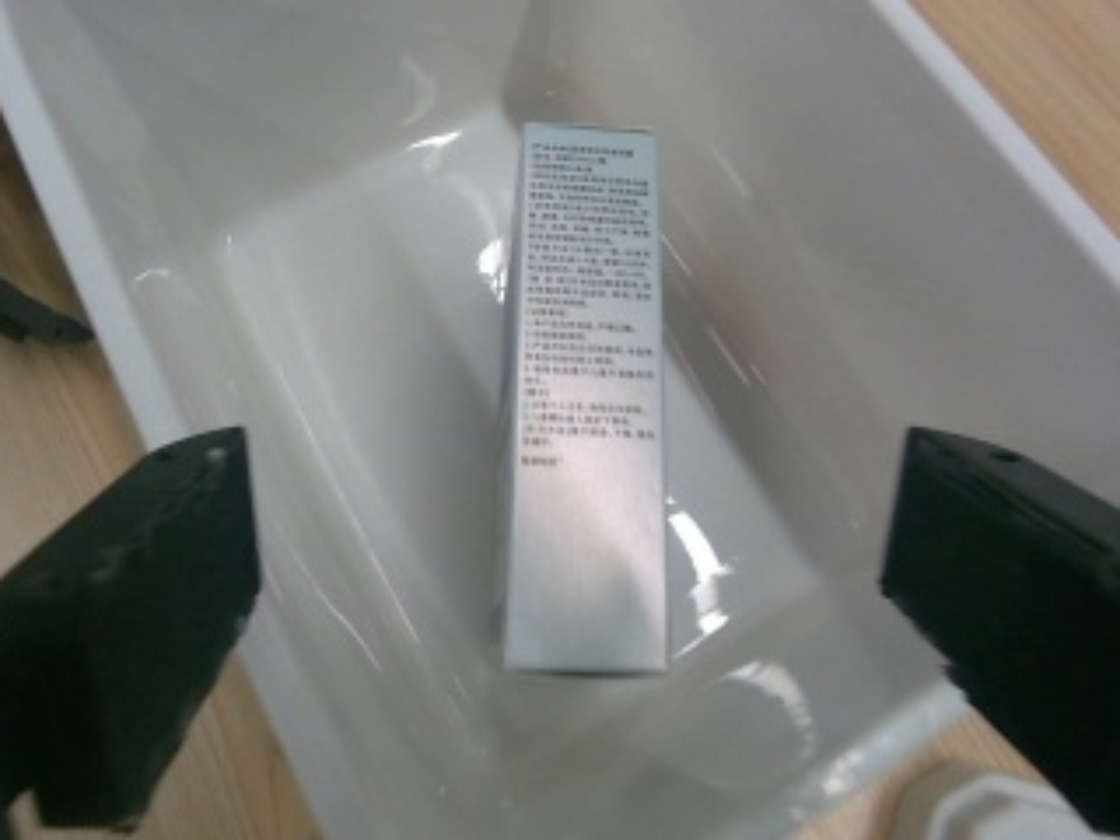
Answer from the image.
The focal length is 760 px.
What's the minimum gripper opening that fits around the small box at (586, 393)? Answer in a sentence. A grasp on the small box at (586, 393) requires a jaw opening of about 33 mm.
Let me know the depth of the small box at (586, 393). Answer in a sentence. The depth of the small box at (586, 393) is 167 mm.
